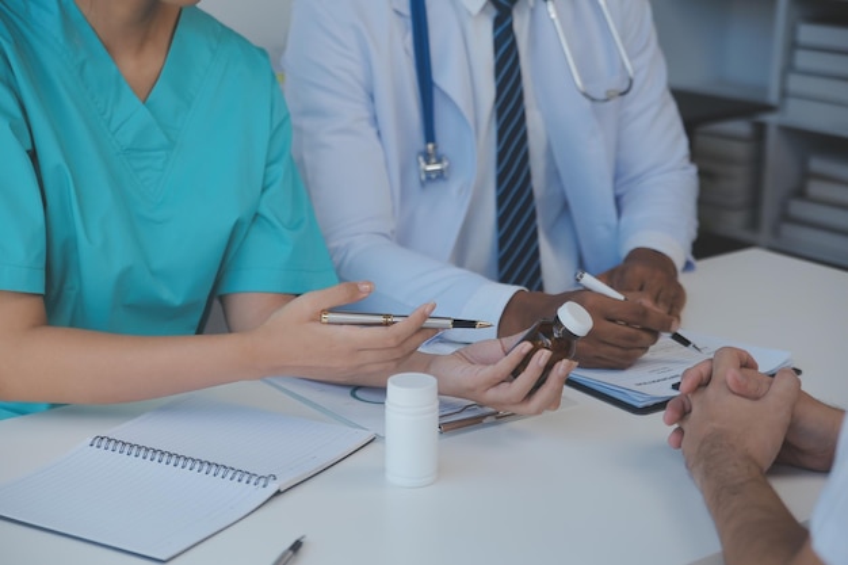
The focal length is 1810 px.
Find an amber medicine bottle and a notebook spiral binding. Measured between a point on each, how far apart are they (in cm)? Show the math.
Amber medicine bottle: at (556, 338), depth ~ 142.3 cm
Notebook spiral binding: at (180, 461), depth ~ 134.7 cm
Difference in the image plane ~ 29.9 cm
Depth difference = 142.3 - 134.7 = 7.6 cm
Distance = sqrt(difference in the image plane**2 + depth difference**2) = sqrt(29.9**2 + 7.6**2) = 30.9 cm
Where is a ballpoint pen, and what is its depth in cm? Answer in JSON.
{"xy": [397, 319], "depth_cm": 141.5}
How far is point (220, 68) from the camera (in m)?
1.621
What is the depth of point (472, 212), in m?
1.874
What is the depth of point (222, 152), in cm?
159.3
